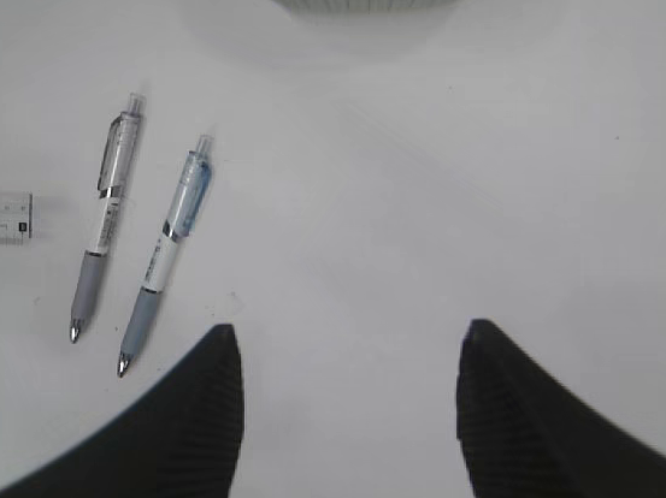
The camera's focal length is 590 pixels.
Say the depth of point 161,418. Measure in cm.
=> 8.6 centimetres.
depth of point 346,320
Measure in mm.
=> Somewhere near 356 millimetres.
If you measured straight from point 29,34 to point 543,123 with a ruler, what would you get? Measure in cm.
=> Best guess: 30.7 centimetres.
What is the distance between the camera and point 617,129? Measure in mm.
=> About 336 millimetres from the camera.
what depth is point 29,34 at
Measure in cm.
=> The camera is 35.1 centimetres from point 29,34.
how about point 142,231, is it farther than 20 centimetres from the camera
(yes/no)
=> Yes.
